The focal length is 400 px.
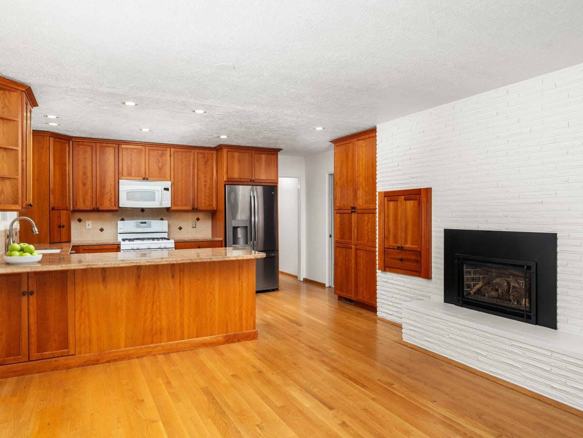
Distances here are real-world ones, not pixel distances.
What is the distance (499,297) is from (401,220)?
1399 mm

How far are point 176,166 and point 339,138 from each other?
2.67m

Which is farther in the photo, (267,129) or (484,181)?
(267,129)

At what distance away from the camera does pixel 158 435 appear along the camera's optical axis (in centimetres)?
237

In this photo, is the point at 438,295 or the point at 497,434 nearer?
the point at 497,434

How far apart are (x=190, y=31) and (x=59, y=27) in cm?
79

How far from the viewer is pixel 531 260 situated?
11.0 ft

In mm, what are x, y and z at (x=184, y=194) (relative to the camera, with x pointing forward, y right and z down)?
(6516, -1755, -399)

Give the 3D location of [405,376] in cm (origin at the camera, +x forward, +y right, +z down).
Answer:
(324, 92, 128)

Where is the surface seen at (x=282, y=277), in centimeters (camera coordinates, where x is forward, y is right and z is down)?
(843, -19, 122)

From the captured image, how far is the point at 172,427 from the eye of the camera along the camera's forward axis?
2.46m

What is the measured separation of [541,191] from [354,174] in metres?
2.56

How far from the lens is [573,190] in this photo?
3133 mm

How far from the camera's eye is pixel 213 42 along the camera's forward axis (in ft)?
8.57

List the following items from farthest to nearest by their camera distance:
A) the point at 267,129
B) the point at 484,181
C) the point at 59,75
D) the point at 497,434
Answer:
1. the point at 267,129
2. the point at 484,181
3. the point at 59,75
4. the point at 497,434

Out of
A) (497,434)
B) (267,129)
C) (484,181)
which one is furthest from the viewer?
(267,129)

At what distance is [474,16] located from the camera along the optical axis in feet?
7.61

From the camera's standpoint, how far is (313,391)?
117 inches

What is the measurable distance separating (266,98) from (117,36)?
5.22ft

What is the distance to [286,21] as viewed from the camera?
2344 millimetres

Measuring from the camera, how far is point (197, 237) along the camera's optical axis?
6.77 meters

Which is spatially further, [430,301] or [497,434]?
[430,301]

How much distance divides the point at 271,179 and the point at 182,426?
4.75 metres
